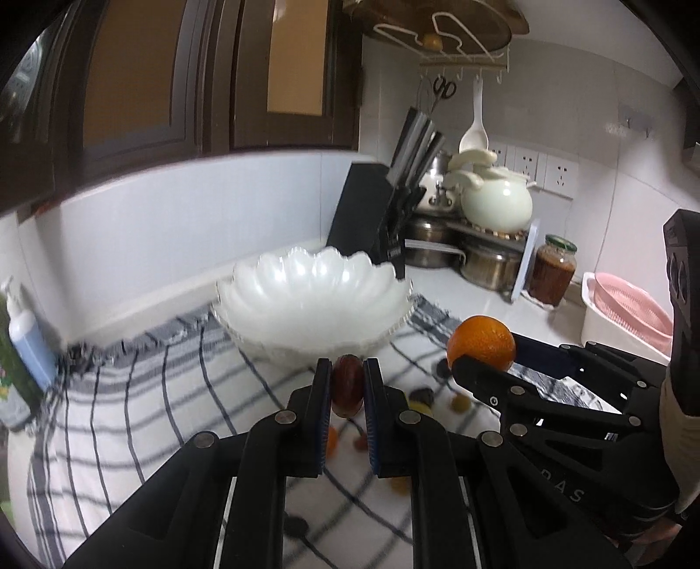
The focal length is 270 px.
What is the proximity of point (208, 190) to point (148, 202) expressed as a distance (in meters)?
0.104

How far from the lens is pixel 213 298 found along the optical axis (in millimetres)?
437

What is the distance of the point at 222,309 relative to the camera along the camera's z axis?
32.6 cm

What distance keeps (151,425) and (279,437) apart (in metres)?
0.277

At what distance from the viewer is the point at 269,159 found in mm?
429

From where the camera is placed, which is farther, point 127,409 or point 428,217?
point 428,217

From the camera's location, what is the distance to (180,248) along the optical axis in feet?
1.243

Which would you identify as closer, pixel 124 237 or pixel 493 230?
pixel 124 237

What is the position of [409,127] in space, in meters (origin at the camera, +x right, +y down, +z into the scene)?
(0.091, -0.250, 0.331)

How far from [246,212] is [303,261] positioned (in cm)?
14.0

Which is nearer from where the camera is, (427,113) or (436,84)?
(436,84)

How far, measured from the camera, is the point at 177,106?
35.5 cm

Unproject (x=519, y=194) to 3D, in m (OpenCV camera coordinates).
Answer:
(0.326, -0.194, 0.405)

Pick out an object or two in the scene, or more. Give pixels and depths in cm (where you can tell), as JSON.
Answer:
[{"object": "pink basket", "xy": [629, 315]}, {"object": "small dark red grape", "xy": [348, 385], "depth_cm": 11.2}, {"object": "white scalloped bowl", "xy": [313, 302], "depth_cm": 44.7}, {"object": "checked cloth", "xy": [144, 403], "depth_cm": 24.3}]

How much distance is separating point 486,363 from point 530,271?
51.5 cm

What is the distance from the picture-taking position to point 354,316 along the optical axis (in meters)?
0.417

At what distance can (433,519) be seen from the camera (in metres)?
0.038

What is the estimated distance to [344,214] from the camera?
19.40 inches
